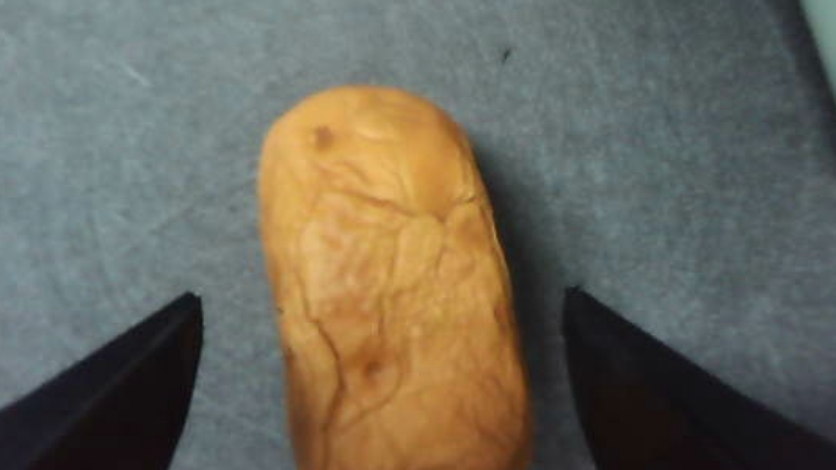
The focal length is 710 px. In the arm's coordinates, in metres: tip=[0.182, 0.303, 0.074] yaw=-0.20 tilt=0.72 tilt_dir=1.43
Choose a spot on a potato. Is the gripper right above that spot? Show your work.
Potato: pixel (408, 394)
Spot straight below the gripper: (387, 316)
Error right in the image ≈ 0.004 m
Error up in the image ≈ -0.013 m
Image right, in the arm's axes = (cos(yaw), sin(yaw)) = (cos(-0.20), sin(-0.20)) = (0.980, -0.199)
Image up, in the arm's axes = (-sin(yaw), cos(yaw)) = (0.199, 0.980)
Move = error right × image right + error up × image up = 0.004 × (0.980, -0.199) + (-0.013) × (0.199, 0.980) = (0.001, -0.014) m
New position = tip + move = (0.182, 0.303) + (0.001, -0.014) = (0.183, 0.289) m
Length of the move = √(0.001² + (-0.014)²) = 0.014 m
Lined up (within 0.02 m)? 0.014 < 0.02, so yes
